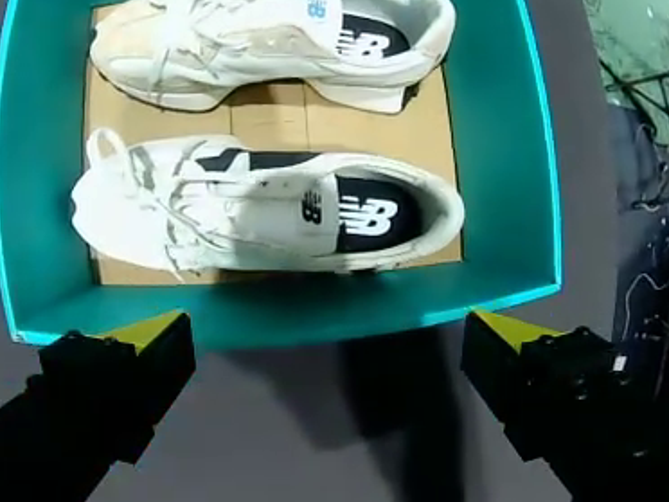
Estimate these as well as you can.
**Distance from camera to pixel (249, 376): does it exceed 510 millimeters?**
No

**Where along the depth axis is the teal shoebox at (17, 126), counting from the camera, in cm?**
About 17.6 centimeters

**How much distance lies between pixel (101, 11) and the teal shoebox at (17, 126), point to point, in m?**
About 0.177 meters

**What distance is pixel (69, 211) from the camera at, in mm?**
About 261 millimeters

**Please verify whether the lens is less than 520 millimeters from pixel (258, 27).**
Yes

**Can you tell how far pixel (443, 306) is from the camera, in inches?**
About 9.0 inches

